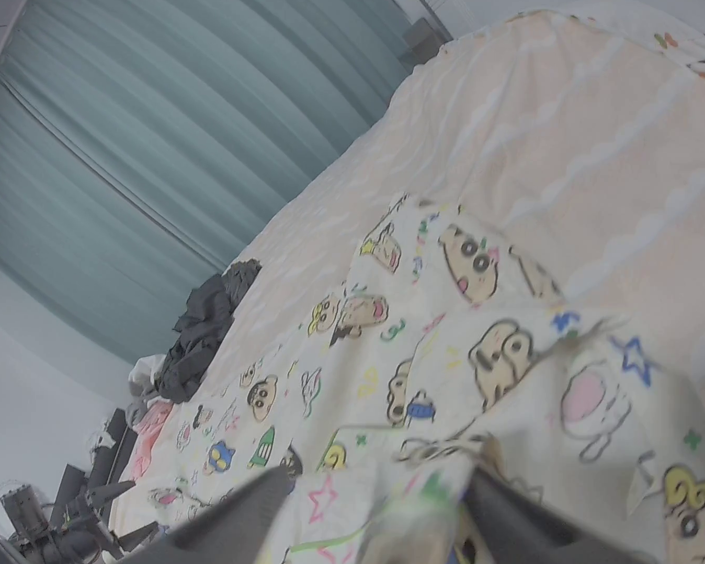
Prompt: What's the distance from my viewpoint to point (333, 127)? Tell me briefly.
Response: About 1358 mm from the camera.

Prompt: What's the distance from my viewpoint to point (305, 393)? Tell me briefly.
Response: About 226 mm from the camera.

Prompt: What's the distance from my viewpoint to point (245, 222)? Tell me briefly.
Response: About 1584 mm from the camera.

